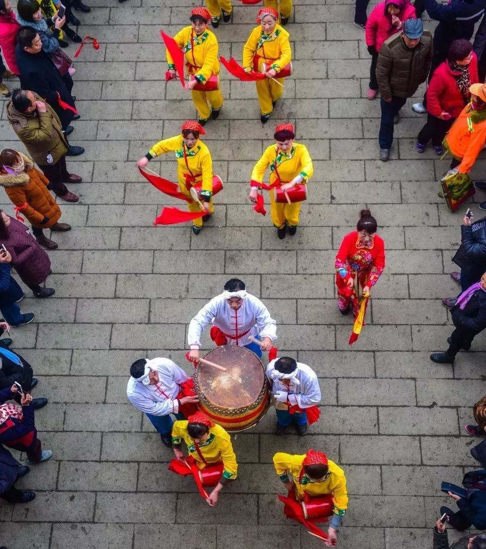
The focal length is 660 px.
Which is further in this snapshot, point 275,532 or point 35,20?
point 35,20

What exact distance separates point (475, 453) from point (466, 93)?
4266mm

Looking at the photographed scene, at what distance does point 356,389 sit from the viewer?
7450 mm

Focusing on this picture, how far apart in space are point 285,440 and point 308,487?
1356 mm

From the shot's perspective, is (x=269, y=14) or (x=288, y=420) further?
(x=269, y=14)

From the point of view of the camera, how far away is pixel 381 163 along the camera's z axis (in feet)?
29.5

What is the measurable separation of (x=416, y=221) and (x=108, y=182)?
4.15 metres

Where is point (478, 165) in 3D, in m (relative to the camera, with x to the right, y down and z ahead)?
(3.17, -1.47, 8.90)

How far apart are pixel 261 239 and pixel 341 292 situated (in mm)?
1519

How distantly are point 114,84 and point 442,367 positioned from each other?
20.4ft

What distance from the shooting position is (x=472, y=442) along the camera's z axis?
707 centimetres

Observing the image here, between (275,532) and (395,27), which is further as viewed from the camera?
(395,27)

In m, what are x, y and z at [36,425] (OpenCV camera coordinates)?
(-2.33, 1.70, 7.50)

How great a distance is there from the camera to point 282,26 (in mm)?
10195

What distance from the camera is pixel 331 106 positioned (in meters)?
9.47

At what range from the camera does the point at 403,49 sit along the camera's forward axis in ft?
25.7

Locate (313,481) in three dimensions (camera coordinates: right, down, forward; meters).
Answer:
(0.61, 1.80, 5.77)

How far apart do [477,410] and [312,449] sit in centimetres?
177

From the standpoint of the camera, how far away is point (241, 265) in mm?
8343

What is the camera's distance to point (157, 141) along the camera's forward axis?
30.8 feet

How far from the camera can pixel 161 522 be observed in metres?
6.90
